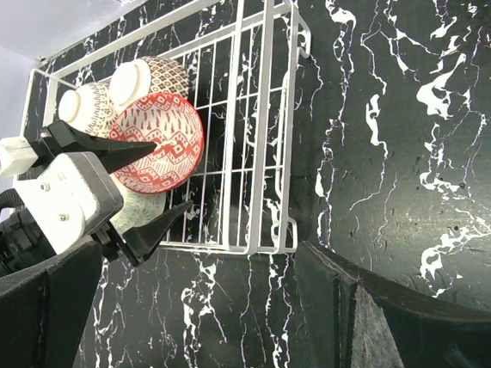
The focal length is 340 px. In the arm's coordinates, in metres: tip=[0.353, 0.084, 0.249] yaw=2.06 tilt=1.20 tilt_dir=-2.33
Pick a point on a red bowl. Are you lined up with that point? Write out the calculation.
Red bowl: at (165, 119)
Spot straight below the gripper: (353, 263)
Gap right in the image ≈ -0.189 m
Gap up in the image ≈ 0.180 m
Image right, in the arm's axes = (cos(yaw), sin(yaw)) = (cos(2.06), sin(2.06)) = (-0.470, 0.883)
Image up, in the arm's axes = (-sin(yaw), cos(yaw)) = (-0.883, -0.470)
Move = gap right × image right + gap up × image up = -0.189 × (-0.470, 0.883) + 0.180 × (-0.883, -0.470) = (-0.070, -0.251) m
New position = tip + move = (0.353, 0.084) + (-0.070, -0.251) = (0.283, -0.167) m
Distance to move = √((-0.070)² + (-0.251)²) = 0.261 m
Lined up (within 0.02 m)? 0.261 ≥ 0.02, so no
